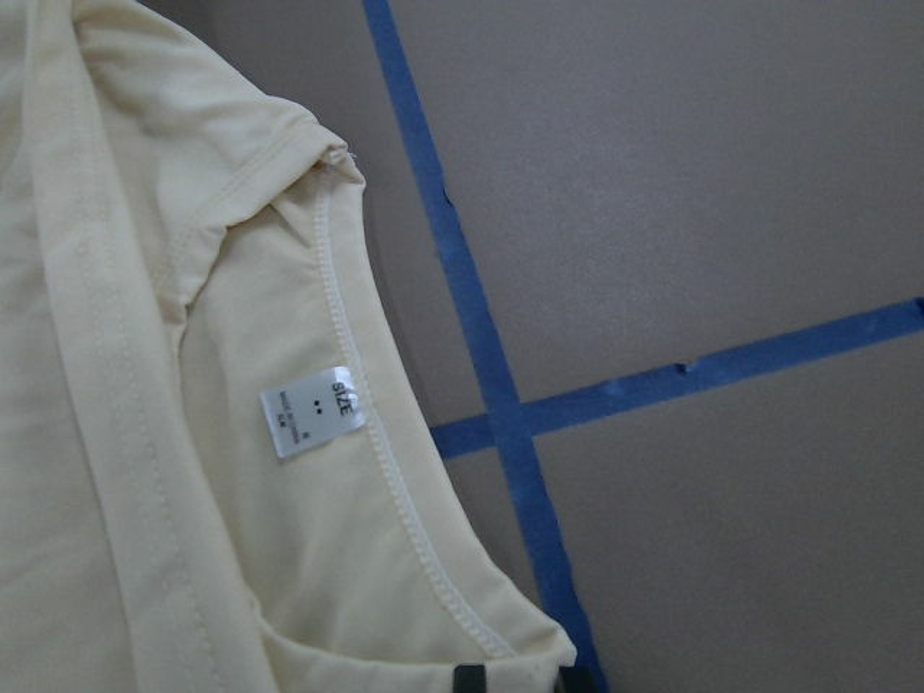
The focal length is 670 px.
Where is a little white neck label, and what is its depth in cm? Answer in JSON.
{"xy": [312, 410], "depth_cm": 18.8}
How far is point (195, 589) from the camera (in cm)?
16.5
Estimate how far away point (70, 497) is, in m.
0.185
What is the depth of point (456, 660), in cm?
16.1
